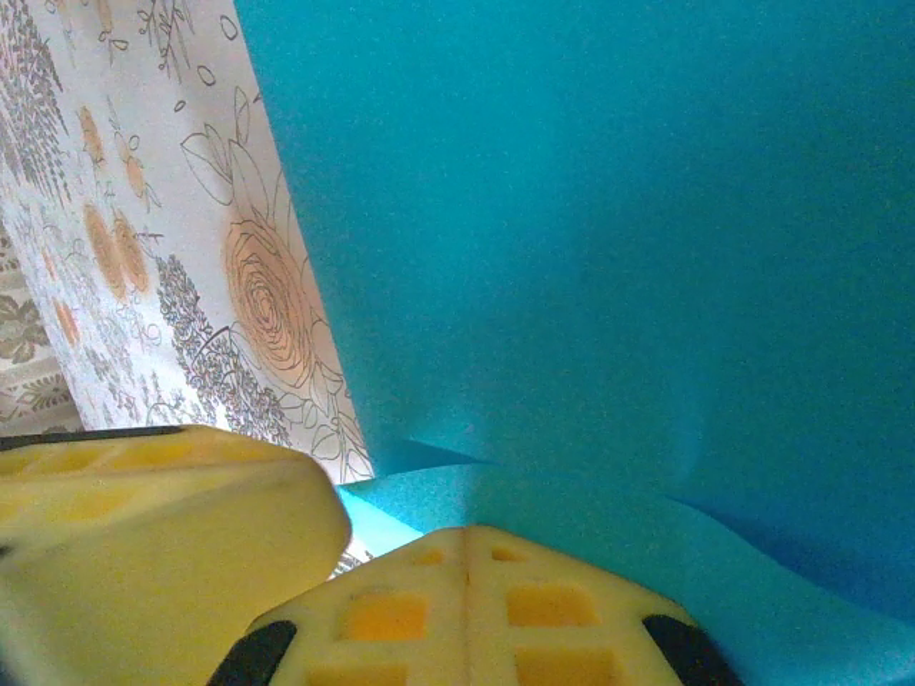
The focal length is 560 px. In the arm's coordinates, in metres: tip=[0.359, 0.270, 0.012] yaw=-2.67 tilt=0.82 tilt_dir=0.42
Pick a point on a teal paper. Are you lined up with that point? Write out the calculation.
Teal paper: at (608, 229)
Where the gripper would land, going straight down: (473, 551)
Gap right in the image ≈ 0.021 m
Gap up in the image ≈ 0.058 m
Image right, in the arm's axes = (cos(yaw), sin(yaw)) = (cos(-2.67), sin(-2.67)) = (-0.891, -0.454)
Image up, in the arm's axes = (-sin(yaw), cos(yaw)) = (0.454, -0.891)
Move = gap right · image right + gap up · image up = 0.021 · (-0.891, -0.454) + 0.058 · (0.454, -0.891) = (0.008, -0.061) m
Target = tip + move = (0.359, 0.270) + (0.008, -0.061) = (0.367, 0.209) m
Length of the move = √(0.008² + (-0.061)²) = 0.062 m
Lined up (within 0.02 m)? 0.062 ≥ 0.02, so no
